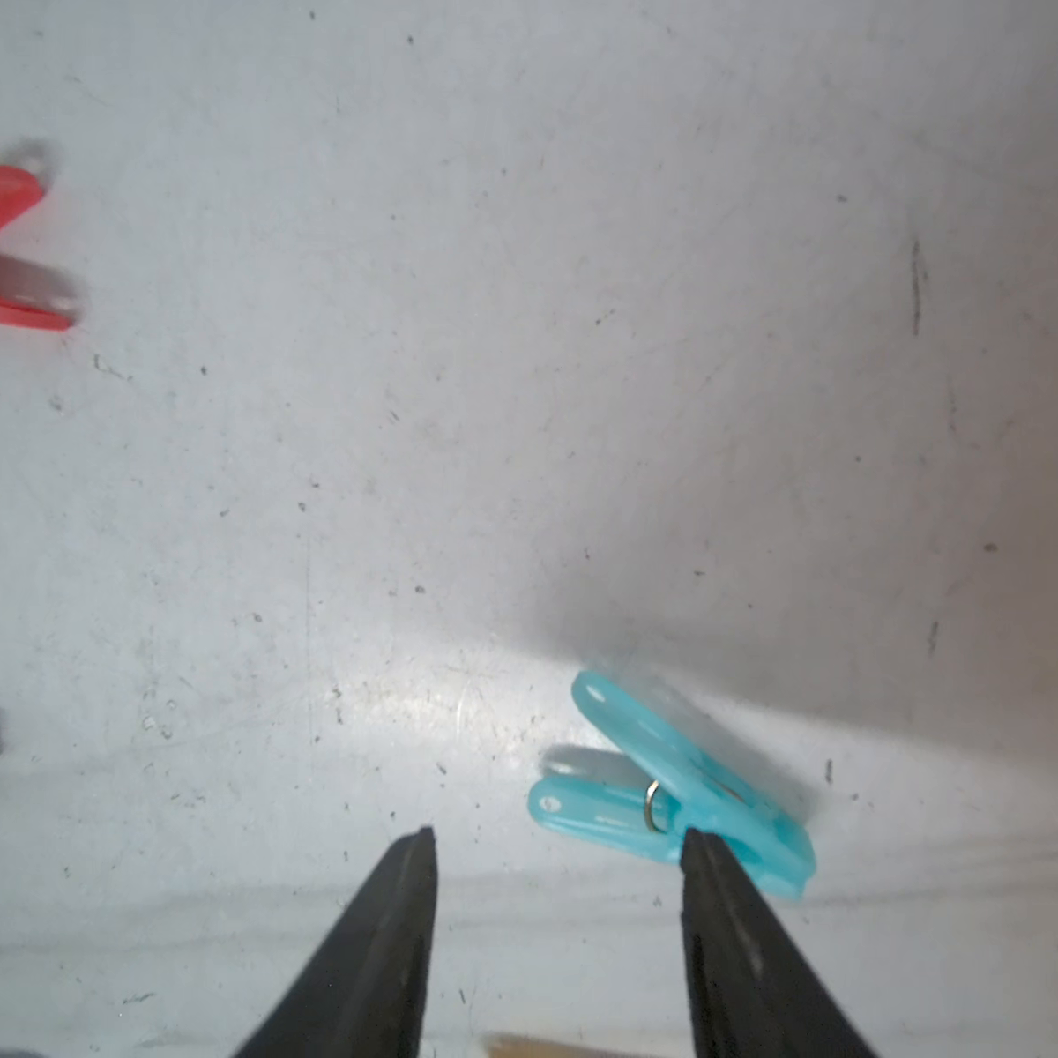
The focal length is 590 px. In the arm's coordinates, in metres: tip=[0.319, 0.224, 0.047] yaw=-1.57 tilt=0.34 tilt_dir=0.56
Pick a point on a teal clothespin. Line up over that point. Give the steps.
Teal clothespin: pixel (687, 799)
Going straight down, the gripper lands at: (594, 755)
Error right in the image ≈ 0.019 m
Error up in the image ≈ -0.004 m
Image right, in the arm's axes = (cos(yaw), sin(yaw)) = (cos(-1.57), sin(-1.57)) = (0.001, -1.000)
Image up, in the arm's axes = (-sin(yaw), cos(yaw)) = (1.000, 0.001)
Move = error right × image right + error up × image up = 0.019 × (0.001, -1.000) + (-0.004) × (1.000, 0.001) = (-0.004, -0.019) m
Target = tip + move = (0.319, 0.224) + (-0.004, -0.019) = (0.315, 0.205) m
Length of the move = √((-0.004)² + (-0.019)²) = 0.019 m
Lined up to begin with (within 0.02 m)? 0.019 < 0.02, so yes
